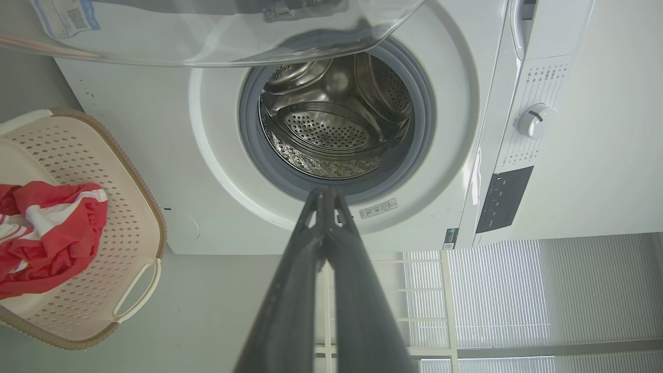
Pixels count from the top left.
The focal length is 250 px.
Q: At what distance from the camera does the spot at pixel column 75, row 160 appear?
A: 39.7 cm.
Q: If I'm looking through this camera, how far away is the spot at pixel column 79, row 177?
A: 41.5 cm.
Q: is the spot at pixel column 182, row 162 more distant from the lens than the spot at pixel column 520, row 79
Answer yes or no.
A: Yes.
Q: Can you tell how far the spot at pixel column 140, row 148 is from the camera?
A: 48.7 cm.
Q: Is the spot at pixel column 181, row 88 less than 75 cm away from where the picture was taken? Answer yes or no.
A: Yes.
Q: The spot at pixel column 61, row 291 — depth?
A: 39.0 cm.
